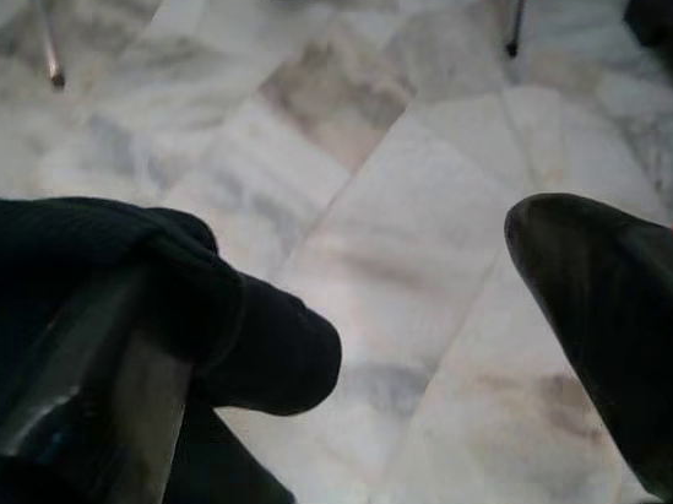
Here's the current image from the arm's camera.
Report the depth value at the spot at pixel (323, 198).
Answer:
924 mm.
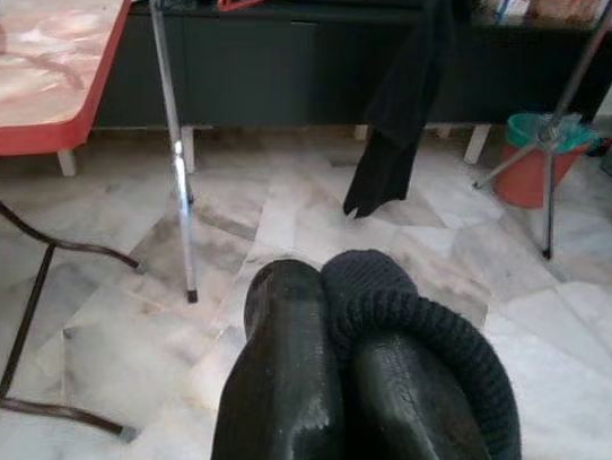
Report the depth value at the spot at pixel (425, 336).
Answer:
66 mm.
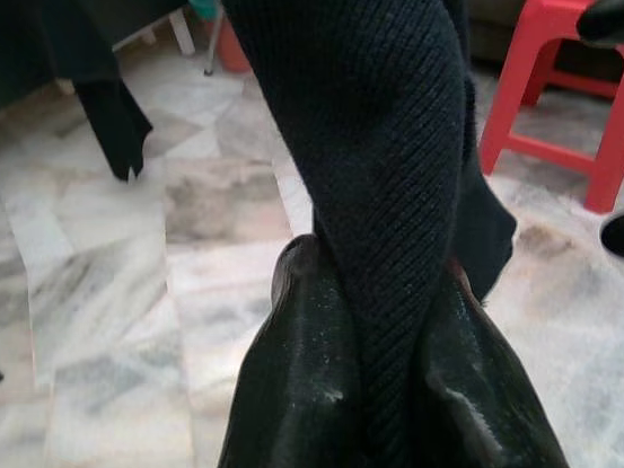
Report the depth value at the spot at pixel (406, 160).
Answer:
62 mm.
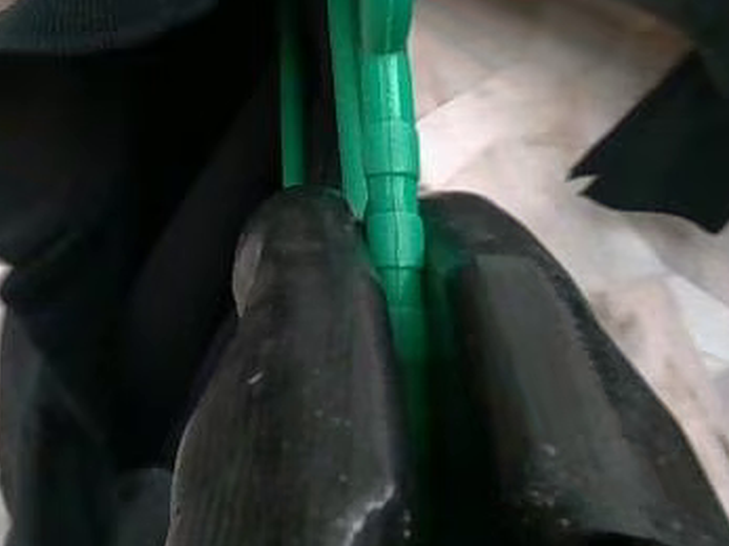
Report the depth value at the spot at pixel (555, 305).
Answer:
70 mm.
